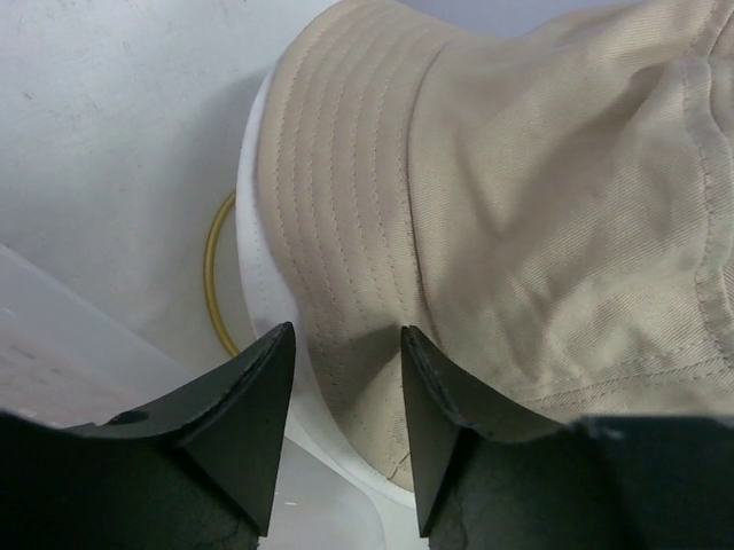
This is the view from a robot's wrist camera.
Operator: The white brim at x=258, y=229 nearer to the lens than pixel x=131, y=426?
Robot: no
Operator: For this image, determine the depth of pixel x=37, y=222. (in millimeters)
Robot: 187 millimeters
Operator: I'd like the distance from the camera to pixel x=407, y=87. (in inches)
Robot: 5.8 inches
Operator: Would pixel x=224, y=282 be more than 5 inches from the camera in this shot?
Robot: yes
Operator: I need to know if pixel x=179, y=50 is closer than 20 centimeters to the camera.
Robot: no
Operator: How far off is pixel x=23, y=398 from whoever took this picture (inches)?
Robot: 4.9 inches
